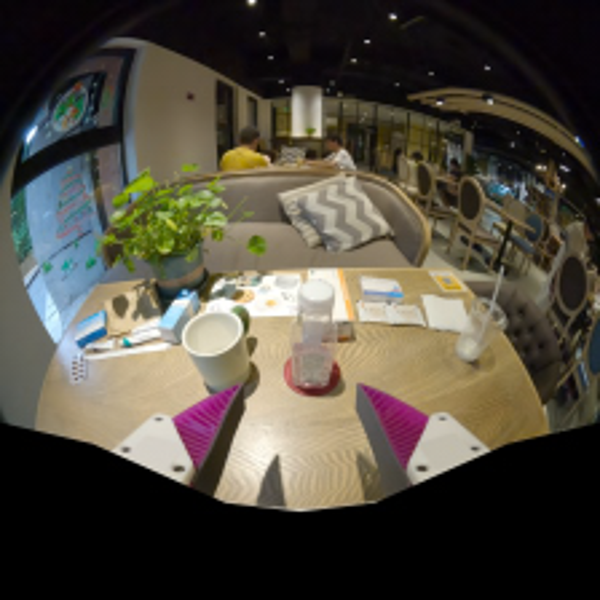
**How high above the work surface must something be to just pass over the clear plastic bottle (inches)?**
6.5in

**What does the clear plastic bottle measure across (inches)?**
2.0in

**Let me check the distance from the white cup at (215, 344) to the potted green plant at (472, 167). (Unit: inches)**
262.4in

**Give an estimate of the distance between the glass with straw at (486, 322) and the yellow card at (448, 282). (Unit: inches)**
11.6in

